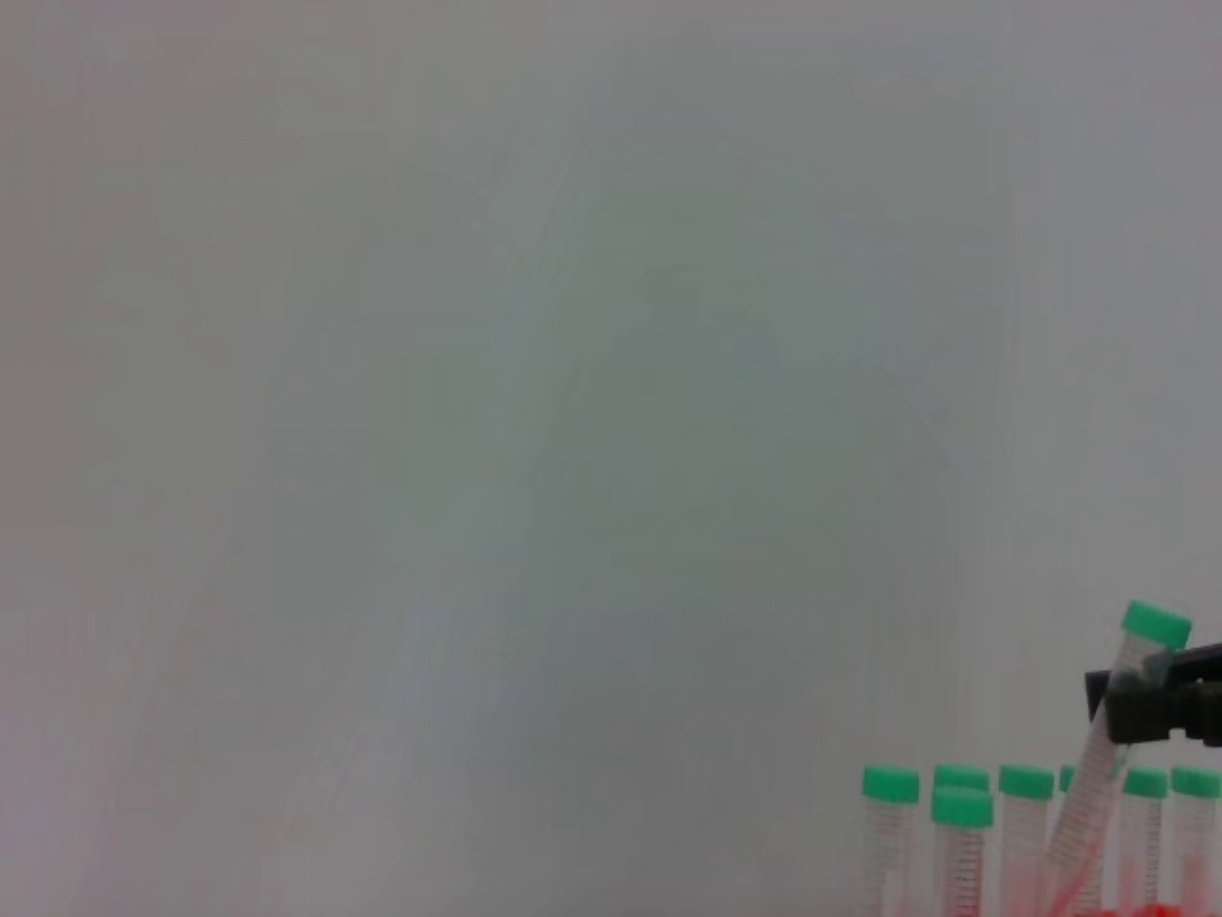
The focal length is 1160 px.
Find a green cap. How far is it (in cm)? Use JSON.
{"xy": [888, 784], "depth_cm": 34.6}
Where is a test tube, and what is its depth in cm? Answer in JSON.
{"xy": [961, 810], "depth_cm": 34.3}
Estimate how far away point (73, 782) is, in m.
0.545
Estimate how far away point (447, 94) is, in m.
0.555
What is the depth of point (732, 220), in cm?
58.7
